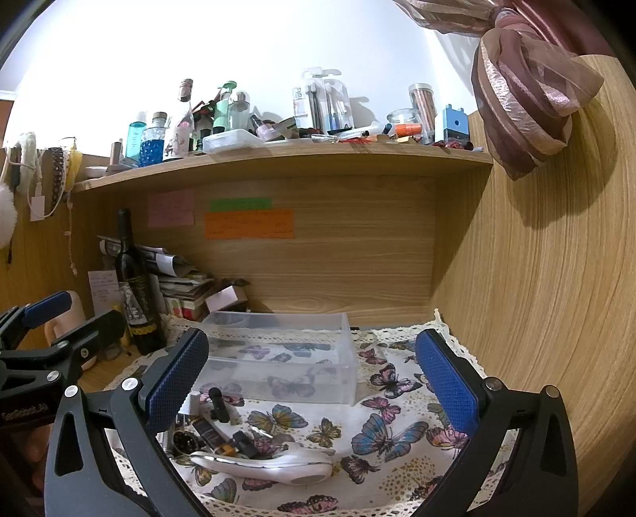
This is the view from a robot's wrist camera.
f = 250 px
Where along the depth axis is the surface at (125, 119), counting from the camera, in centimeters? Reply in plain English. In this image, the depth of the surface at (125, 119) is roughly 48.3 cm.
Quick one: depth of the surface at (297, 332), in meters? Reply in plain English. Looking through the camera, the surface at (297, 332) is about 0.476 m away.
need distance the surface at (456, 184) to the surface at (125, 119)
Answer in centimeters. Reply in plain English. Going straight from the surface at (456, 184) to the surface at (125, 119) covers 88.7 cm.
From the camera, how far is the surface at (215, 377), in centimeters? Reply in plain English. From the viewpoint of this photo, the surface at (215, 377) is 29.7 cm away.
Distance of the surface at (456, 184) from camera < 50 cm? yep
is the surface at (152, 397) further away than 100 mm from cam nope
